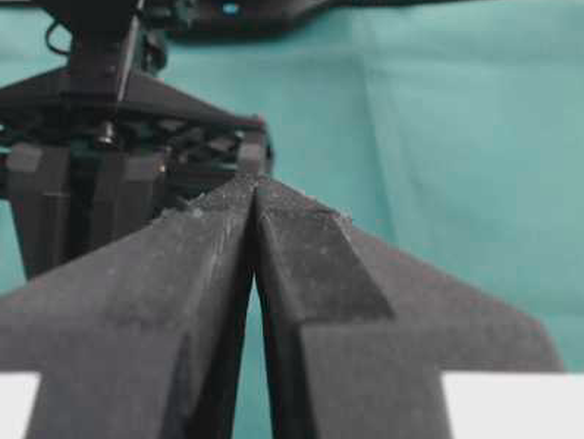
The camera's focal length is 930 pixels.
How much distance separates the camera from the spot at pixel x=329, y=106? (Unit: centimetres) around 59.6 cm
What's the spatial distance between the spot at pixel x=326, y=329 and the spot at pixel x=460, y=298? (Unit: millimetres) around 14 mm
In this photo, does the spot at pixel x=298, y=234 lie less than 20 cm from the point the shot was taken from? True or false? true
